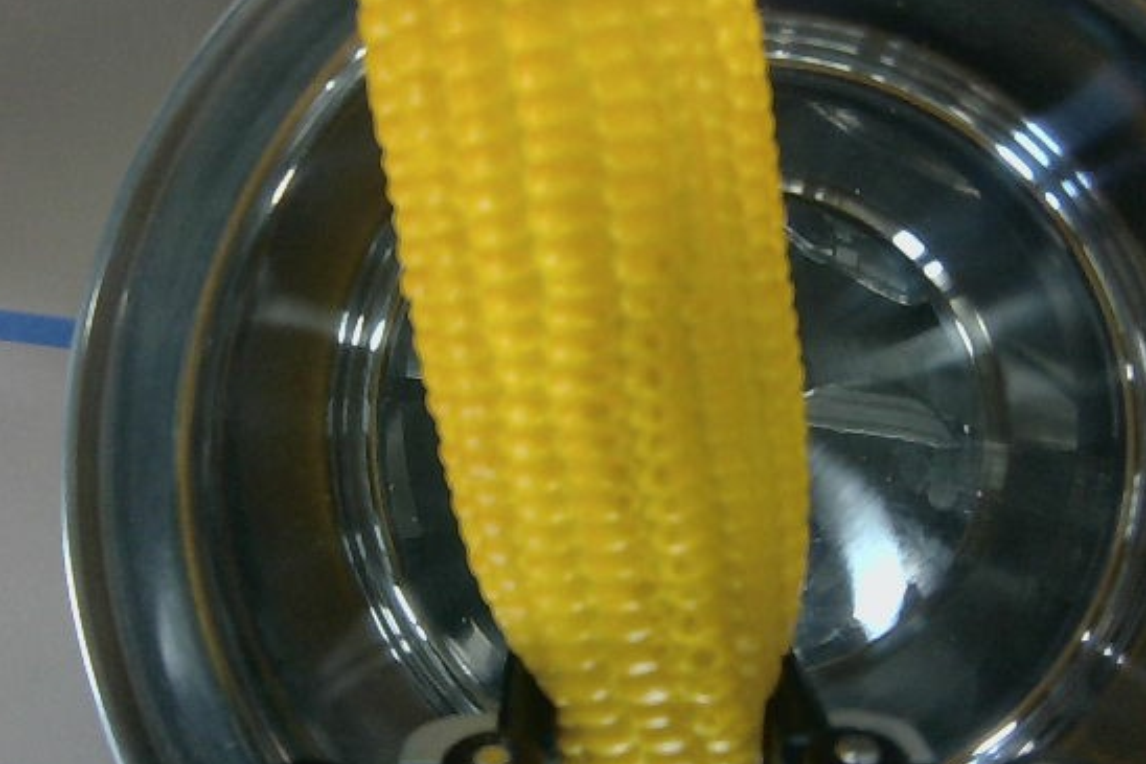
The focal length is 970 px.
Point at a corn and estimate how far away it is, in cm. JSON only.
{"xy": [569, 91], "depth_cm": 11.5}
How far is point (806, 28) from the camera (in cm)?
22.1
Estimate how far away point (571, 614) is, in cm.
12.3
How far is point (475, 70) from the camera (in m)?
0.116
